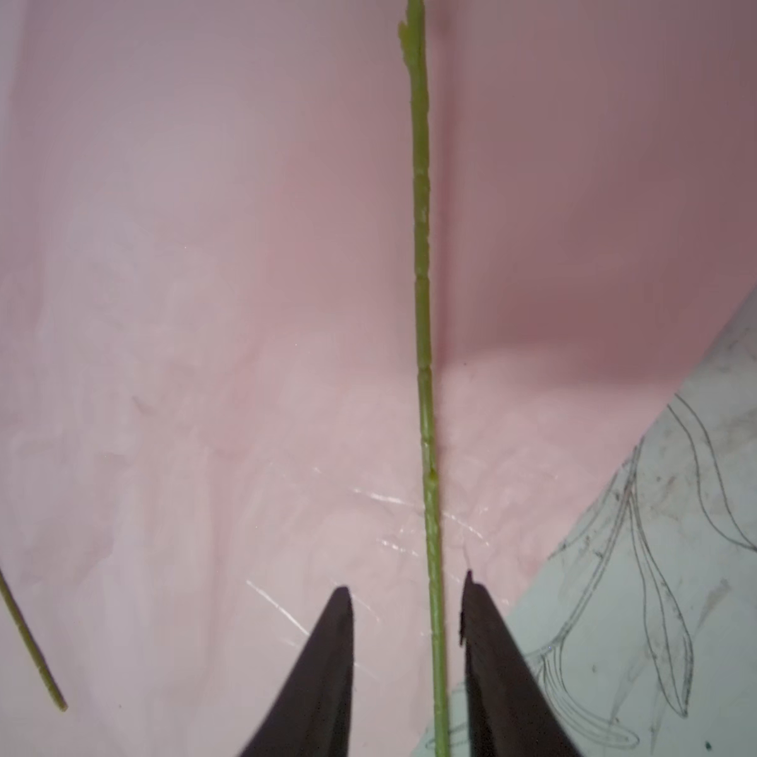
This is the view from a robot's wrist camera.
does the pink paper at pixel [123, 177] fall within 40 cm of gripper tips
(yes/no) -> yes
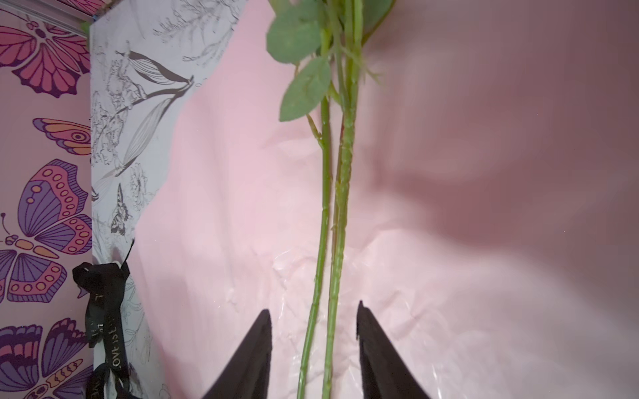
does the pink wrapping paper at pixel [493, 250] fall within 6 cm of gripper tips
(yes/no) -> no
